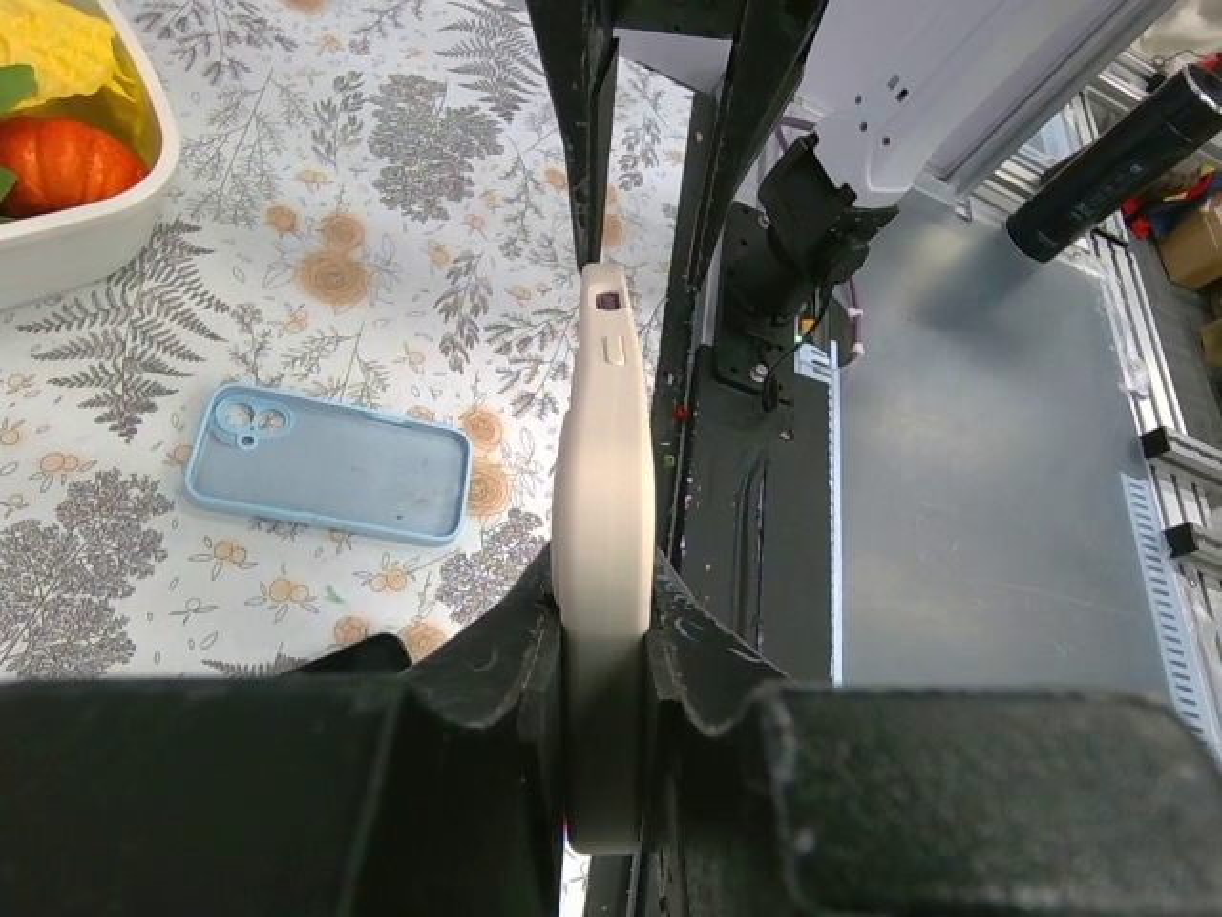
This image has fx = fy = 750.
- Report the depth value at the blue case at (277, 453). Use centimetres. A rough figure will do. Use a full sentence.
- Relative to the camera, the blue case at (277, 453) sits at a depth of 43 centimetres.
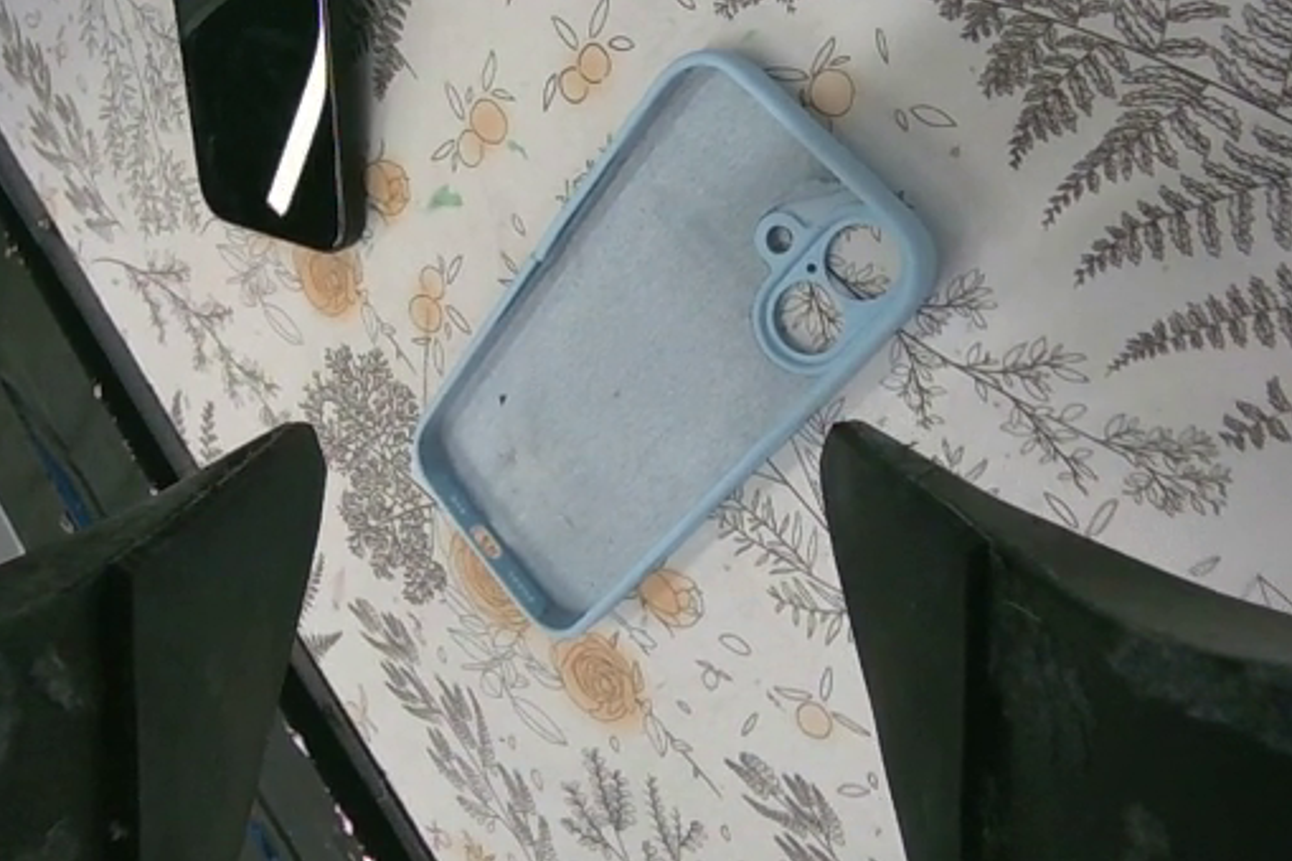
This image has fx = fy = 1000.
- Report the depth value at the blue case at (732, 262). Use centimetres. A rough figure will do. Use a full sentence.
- Relative to the camera, the blue case at (732, 262) sits at a depth of 23 centimetres.
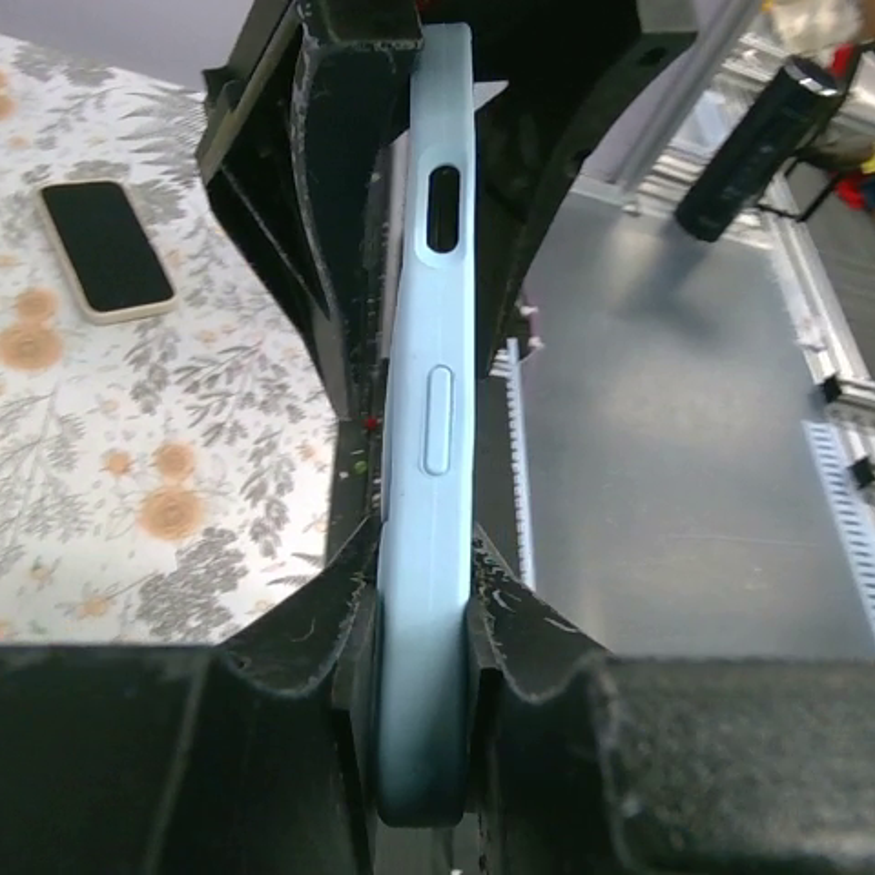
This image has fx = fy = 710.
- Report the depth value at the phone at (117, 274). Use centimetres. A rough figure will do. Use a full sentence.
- Relative to the camera, the phone at (117, 274) sits at a depth of 57 centimetres.
